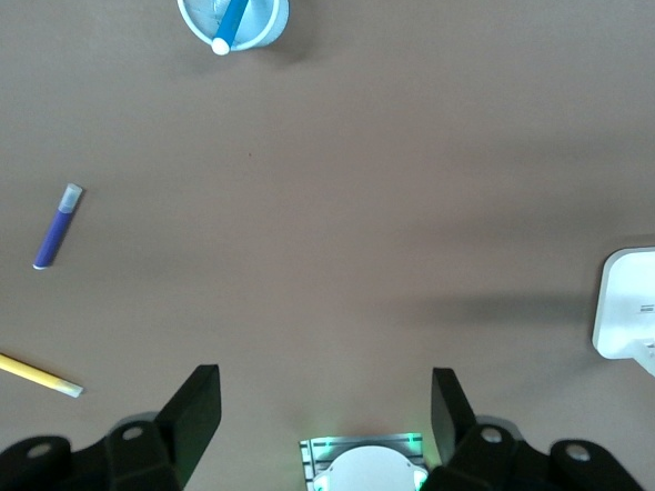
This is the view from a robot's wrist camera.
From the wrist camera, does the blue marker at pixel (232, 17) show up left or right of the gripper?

Left

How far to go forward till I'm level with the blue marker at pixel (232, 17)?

26.2 centimeters

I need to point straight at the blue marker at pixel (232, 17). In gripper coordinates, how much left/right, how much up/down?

Left: 10.3 centimeters, then up: 22.5 centimeters

